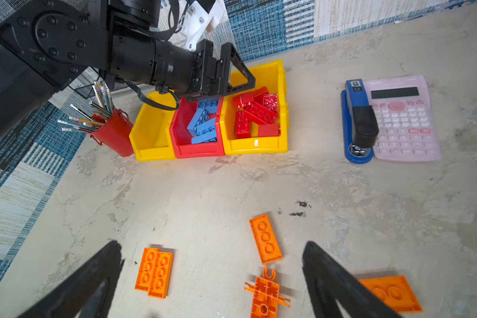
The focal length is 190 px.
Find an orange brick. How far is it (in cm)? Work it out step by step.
Position in the image: (268, 249)
Edges: (255, 242), (274, 236)
Size in the image = √((274 - 255)² + (242 - 236)²) = 20 px
Real size ≈ 3.1 cm
Depth = focal length · real size / size in the image = 190 · 3.1 / 20 = 29.4 cm
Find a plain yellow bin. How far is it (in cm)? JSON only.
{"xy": [268, 73], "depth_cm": 40.2}
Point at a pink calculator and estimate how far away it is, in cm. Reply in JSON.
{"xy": [399, 97], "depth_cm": 31.6}
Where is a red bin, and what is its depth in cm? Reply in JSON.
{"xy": [113, 134], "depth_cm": 48.9}
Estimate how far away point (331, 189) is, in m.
0.301
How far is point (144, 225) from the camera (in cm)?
40.6
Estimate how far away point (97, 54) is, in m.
0.182
